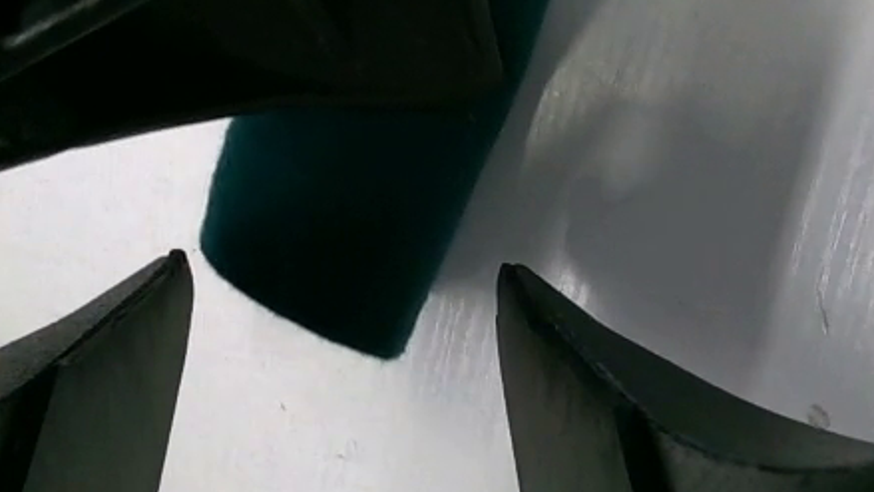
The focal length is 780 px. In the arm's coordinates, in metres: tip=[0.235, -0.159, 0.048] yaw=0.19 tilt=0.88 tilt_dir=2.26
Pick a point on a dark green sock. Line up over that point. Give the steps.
Dark green sock: at (333, 204)
Where the gripper would land: (342, 277)
Error right in the picture ≈ 0.000 m
Error up in the picture ≈ 0.014 m
Picture right, in the arm's axes = (cos(yaw), sin(yaw)) = (cos(0.19), sin(0.19)) = (0.982, 0.189)
Picture up, in the arm's axes = (-sin(yaw), cos(yaw)) = (-0.189, 0.982)
Move = error right × picture right + error up × picture up = 0.000 × (0.982, 0.189) + 0.014 × (-0.189, 0.982) = (-0.003, 0.014) m
Goal = tip + move = (0.235, -0.159) + (-0.003, 0.014) = (0.232, -0.145) m
Length of the move = √((-0.003)² + 0.014²) = 0.014 m
Lined up before moving (within 0.02 m)? 0.014 < 0.02, so yes
